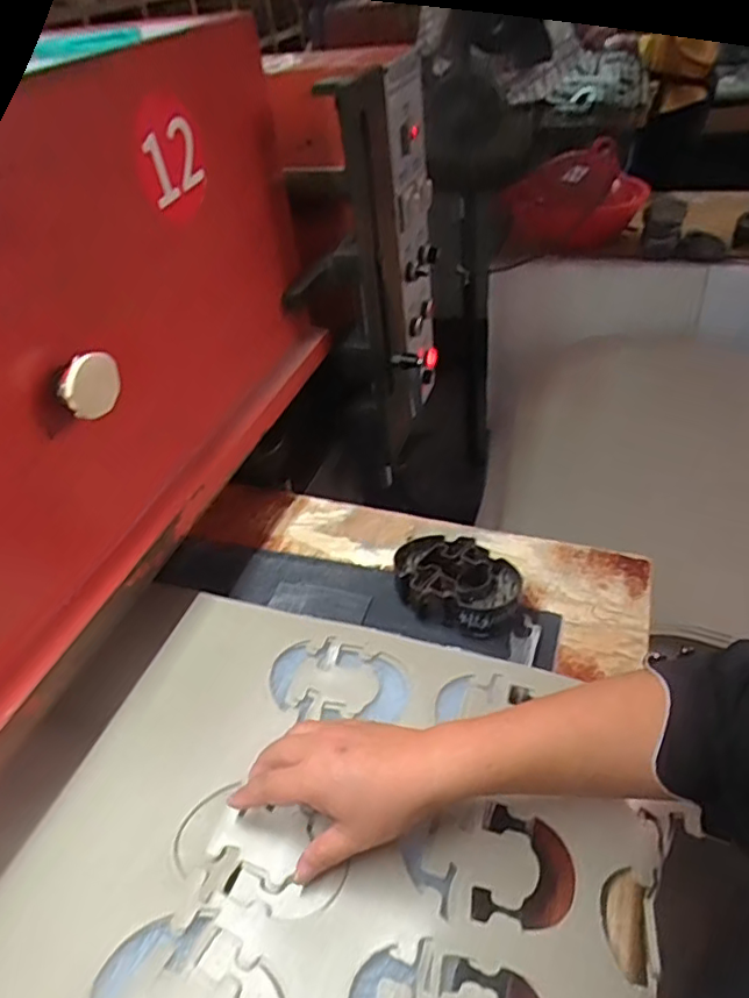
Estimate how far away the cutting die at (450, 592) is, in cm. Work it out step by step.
Endpoints: (395, 586), (523, 586)
Real size ≈ 12.9 cm
Size in pixels = 523 - 395 = 128 px
Focal length ≈ 660 px
Distance from the camera = focal length · real size / size in pixels = 660 · 12.9 / 128 = 66.5 cm
